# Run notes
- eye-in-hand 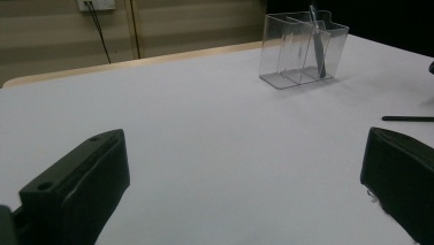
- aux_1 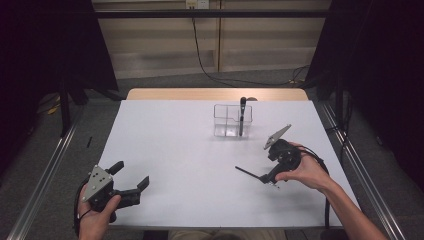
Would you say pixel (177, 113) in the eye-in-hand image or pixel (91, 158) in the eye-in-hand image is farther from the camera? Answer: pixel (177, 113) in the eye-in-hand image
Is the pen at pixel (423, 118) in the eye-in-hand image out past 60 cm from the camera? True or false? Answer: false
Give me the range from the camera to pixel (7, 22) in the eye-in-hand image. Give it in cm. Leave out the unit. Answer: 111.3
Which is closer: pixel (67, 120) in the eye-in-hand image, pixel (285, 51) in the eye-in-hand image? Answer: pixel (67, 120) in the eye-in-hand image
